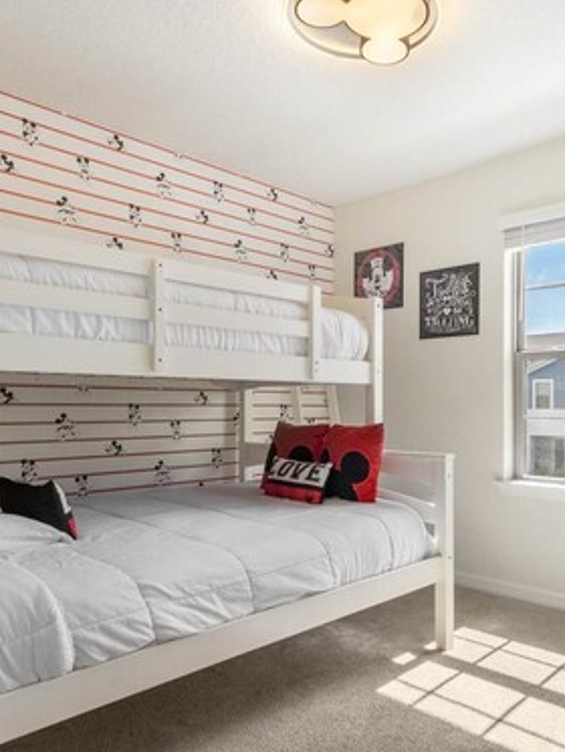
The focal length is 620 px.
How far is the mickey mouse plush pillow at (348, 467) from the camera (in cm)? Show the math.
Endpoints: (352, 425), (352, 502)
Actual size ~ 32.2 cm
Size in the image = 502 - 425 = 77 px
Distance = focal length * actual size / size in the image = 620 * 32.2 / 77 = 259.3 cm
